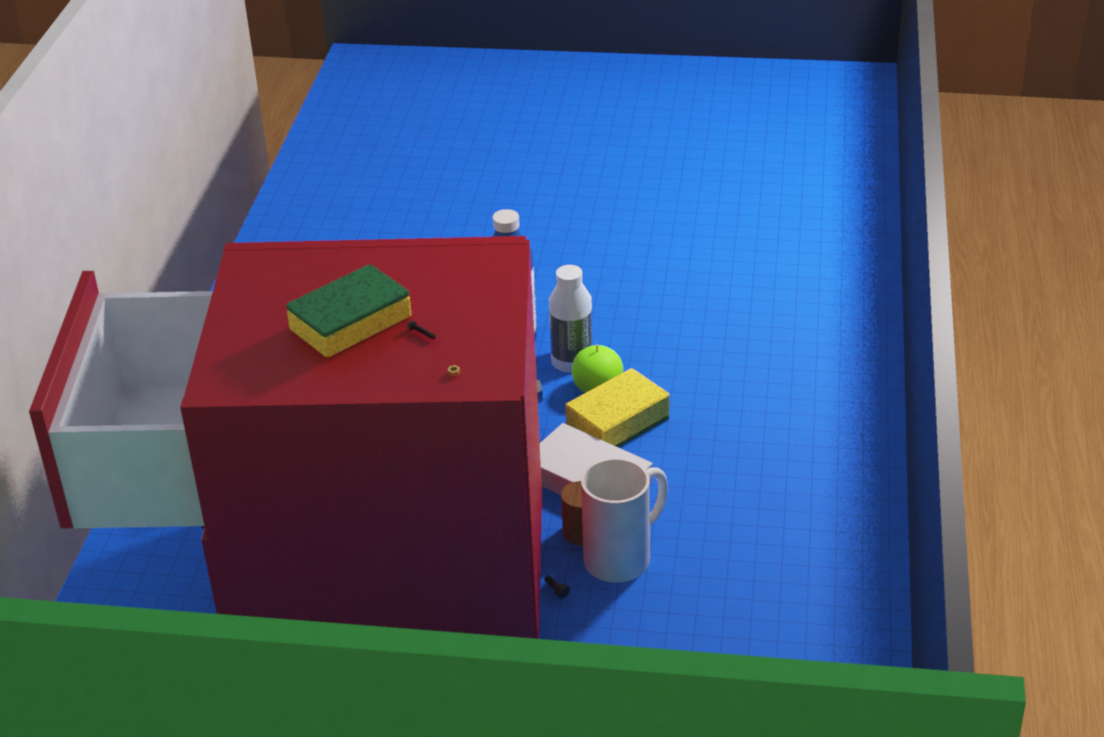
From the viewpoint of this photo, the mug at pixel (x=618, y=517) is 1.81 m away.
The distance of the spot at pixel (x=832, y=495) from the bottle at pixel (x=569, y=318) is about 0.37 m.
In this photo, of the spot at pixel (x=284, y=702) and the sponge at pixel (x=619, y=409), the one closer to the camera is the spot at pixel (x=284, y=702).
